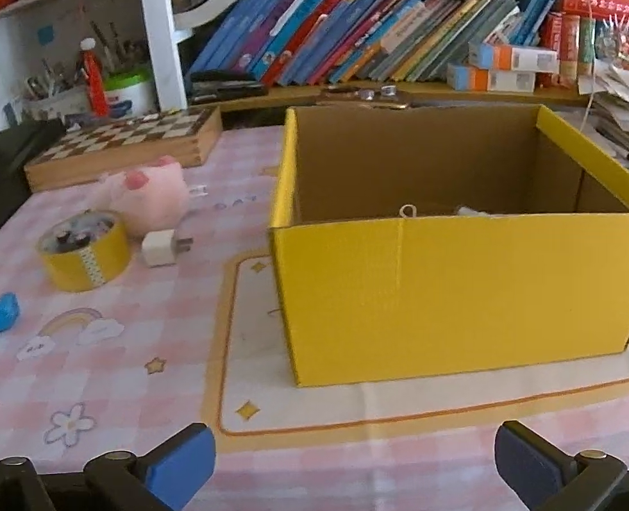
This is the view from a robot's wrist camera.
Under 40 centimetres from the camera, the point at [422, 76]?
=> No.
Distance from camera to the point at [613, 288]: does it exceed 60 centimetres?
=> No.
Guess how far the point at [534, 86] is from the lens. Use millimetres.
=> 731 millimetres.
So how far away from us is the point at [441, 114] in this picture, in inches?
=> 16.0 inches.
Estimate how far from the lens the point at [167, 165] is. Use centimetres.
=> 47.5 centimetres.
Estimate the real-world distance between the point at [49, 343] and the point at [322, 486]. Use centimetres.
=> 25.8 centimetres.
